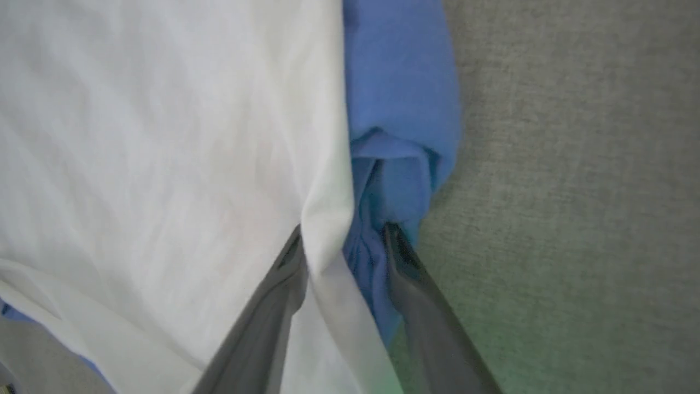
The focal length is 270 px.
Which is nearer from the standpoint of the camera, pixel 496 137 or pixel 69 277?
pixel 496 137

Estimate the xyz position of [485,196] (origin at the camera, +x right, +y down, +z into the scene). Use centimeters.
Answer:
(4.6, 0.0, 8.9)

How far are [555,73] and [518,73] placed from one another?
1.1 centimetres

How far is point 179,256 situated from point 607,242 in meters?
0.174

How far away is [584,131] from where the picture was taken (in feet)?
0.268

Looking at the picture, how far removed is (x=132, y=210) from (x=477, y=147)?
169 millimetres

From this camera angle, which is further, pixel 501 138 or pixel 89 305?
pixel 89 305

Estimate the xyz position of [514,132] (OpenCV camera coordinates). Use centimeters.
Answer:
(5.5, -2.1, 8.7)

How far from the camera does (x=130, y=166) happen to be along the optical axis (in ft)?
0.462

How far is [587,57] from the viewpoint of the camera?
3.25 inches

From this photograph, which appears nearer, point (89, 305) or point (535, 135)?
point (535, 135)

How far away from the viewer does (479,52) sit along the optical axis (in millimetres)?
92

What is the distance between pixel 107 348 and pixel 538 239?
214 millimetres

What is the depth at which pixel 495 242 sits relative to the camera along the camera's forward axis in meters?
0.088

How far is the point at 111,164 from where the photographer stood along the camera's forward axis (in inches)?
5.63

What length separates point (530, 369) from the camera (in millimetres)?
84

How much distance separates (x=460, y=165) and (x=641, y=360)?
8.1 cm

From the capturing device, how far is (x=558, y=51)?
0.085 meters

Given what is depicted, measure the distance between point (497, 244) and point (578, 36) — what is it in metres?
0.073

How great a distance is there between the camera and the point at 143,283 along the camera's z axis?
140 millimetres

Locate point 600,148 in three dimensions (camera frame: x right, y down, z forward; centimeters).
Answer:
(7.8, -1.5, 8.0)
